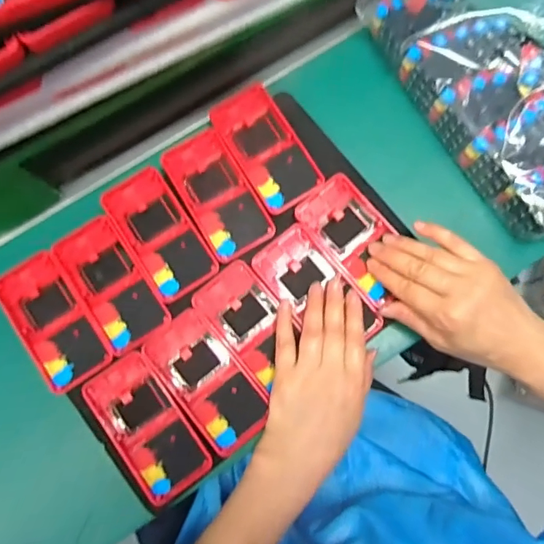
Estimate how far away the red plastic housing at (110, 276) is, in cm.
43.1
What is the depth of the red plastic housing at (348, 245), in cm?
43.7
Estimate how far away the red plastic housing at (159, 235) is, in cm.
43.6
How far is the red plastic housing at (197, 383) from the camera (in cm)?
41.5
